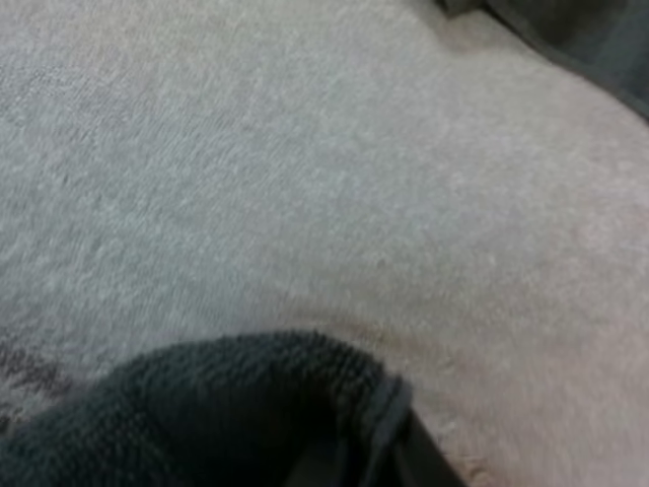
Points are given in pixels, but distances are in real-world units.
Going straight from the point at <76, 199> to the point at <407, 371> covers 199 millimeters.
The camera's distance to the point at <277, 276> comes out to 336 millimeters.
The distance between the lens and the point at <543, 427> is 332 millimeters.
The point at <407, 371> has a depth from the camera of 330 millimeters.
